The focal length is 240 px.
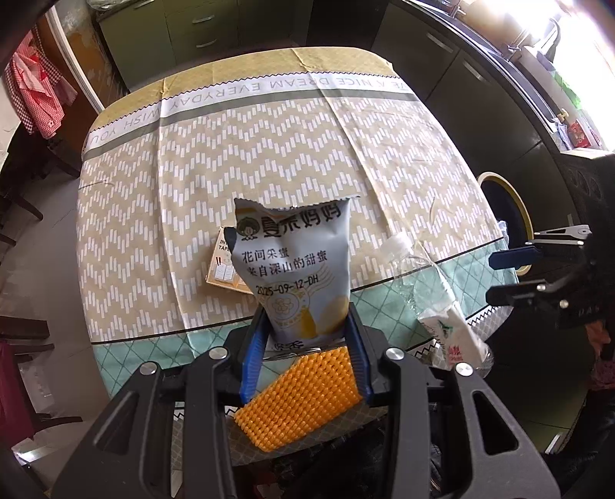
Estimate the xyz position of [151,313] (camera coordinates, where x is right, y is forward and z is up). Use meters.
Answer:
(-0.160, 0.203, -0.065)

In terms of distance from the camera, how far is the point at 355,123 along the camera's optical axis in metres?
0.289

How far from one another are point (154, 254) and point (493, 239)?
0.454 m

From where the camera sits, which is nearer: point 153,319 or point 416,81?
point 153,319

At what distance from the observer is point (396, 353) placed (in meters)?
0.075

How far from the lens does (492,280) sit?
261 millimetres

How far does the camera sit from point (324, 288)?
92 mm

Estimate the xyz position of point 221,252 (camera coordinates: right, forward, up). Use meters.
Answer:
(-0.079, 0.213, -0.001)

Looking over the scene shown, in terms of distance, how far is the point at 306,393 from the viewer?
0.179m

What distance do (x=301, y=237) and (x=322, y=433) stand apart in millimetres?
220

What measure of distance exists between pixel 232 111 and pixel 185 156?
9.2cm

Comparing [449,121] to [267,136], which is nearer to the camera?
[267,136]

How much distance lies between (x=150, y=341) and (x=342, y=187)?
0.888 feet

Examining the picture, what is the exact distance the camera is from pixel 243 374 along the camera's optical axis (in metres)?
0.070

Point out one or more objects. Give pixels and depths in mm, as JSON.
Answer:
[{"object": "tablecloth", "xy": [250, 153], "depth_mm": 258}, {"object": "grey snack bag", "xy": [294, 265], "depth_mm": 86}]

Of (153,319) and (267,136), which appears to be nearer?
(153,319)

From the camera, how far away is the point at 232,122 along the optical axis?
0.267 meters

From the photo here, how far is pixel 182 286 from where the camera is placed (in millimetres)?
214
